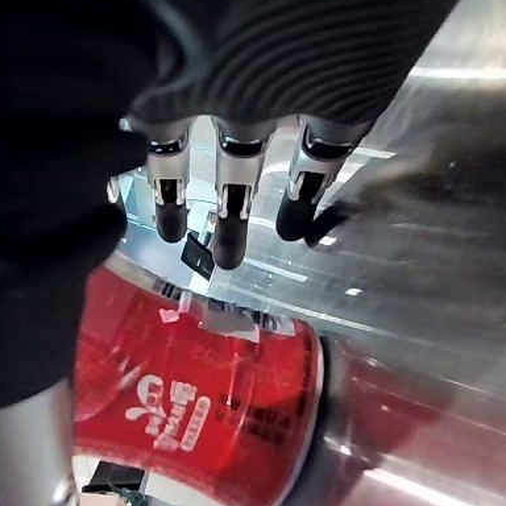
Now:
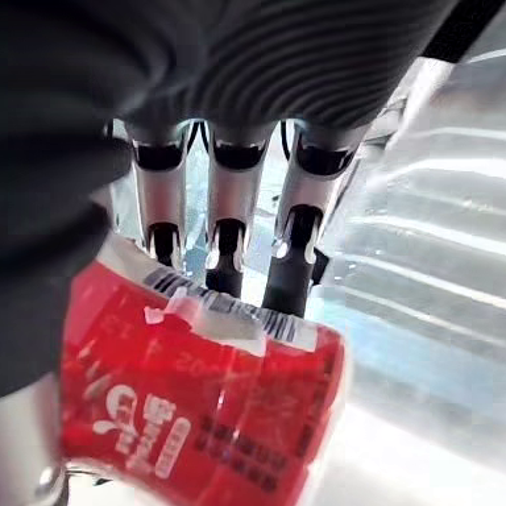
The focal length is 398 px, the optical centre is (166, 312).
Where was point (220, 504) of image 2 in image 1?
moved
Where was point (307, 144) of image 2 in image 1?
on the gripper
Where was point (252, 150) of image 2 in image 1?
on the gripper
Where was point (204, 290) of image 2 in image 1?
on the gripper
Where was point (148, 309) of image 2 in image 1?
moved
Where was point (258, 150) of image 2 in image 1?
on the gripper
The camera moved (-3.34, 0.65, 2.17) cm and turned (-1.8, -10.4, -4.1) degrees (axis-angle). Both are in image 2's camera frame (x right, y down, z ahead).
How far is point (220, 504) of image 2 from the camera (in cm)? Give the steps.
Match in image 1: it moved, so can't triangulate
Depth by eye ~ 8.6 cm
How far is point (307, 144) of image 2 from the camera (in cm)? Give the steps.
Match in image 1: it moves with the camera, so can't triangulate
Depth by eye ~ 11.3 cm
